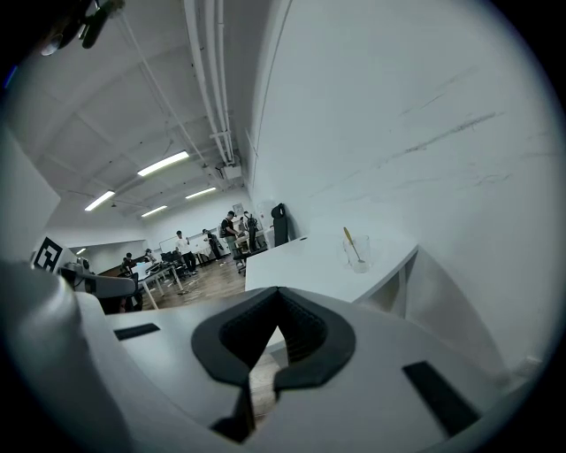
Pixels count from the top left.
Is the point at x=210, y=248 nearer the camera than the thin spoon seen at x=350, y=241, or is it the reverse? the thin spoon seen at x=350, y=241
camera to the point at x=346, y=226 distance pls roughly 74 centimetres
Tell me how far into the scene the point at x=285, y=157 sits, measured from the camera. roughly 119 centimetres
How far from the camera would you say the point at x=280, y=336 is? roughly 24 centimetres
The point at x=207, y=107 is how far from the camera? roughly 138 centimetres
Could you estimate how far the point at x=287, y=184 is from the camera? roughly 137 centimetres
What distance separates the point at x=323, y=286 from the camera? roughly 38 centimetres
